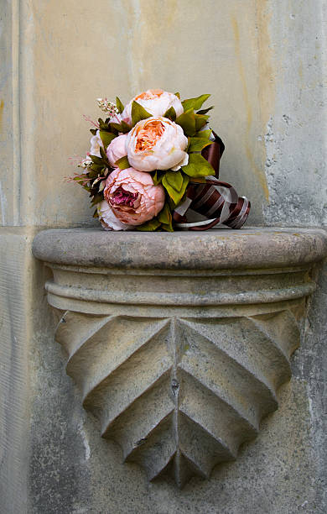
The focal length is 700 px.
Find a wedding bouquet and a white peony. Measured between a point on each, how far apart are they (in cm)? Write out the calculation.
Wedding bouquet: at (158, 166), depth ≈ 112.9 cm
White peony: at (157, 145), depth ≈ 110.8 cm
Gap in the image plane ≈ 3.0 cm
Depth gap = 112.9 − 110.8 = 2.1 cm
Total distance = √(gap in the image plane² + depth gap²) = √(3.0² + 2.1²) = 3.7 cm
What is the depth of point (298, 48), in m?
1.275
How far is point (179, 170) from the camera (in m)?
1.152
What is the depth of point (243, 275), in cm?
107.4
